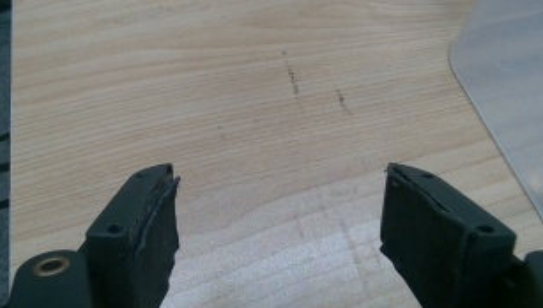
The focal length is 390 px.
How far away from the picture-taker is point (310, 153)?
0.187m

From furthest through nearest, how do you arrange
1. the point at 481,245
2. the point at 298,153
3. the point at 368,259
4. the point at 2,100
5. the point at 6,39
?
1. the point at 6,39
2. the point at 2,100
3. the point at 298,153
4. the point at 368,259
5. the point at 481,245

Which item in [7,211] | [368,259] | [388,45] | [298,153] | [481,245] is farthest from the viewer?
[7,211]

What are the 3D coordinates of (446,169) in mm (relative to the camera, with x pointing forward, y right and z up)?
(184, 80, -7)

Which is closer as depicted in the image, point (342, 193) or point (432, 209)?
point (432, 209)

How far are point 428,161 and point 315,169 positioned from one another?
2.08 inches

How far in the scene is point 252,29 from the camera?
8.81 inches

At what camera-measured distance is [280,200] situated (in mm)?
175

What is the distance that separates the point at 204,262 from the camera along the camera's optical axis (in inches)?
6.35

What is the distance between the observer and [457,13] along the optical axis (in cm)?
23.0

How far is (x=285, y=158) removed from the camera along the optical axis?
0.608 feet

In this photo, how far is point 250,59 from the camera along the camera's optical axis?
21.3 centimetres

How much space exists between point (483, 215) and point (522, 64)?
4.88 inches

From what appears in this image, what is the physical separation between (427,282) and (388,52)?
0.158 m

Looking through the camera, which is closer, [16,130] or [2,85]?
[16,130]

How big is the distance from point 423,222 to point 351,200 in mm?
90

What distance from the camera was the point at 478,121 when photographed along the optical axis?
197mm

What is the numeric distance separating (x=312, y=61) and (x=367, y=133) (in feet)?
0.170

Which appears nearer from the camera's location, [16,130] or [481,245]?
[481,245]

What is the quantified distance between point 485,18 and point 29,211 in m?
0.229

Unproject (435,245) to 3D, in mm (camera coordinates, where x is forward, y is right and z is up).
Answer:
(82, 34, -19)

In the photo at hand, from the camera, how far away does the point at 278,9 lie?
0.231 m

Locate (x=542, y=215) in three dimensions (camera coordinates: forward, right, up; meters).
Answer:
(0.174, 0.116, -0.027)
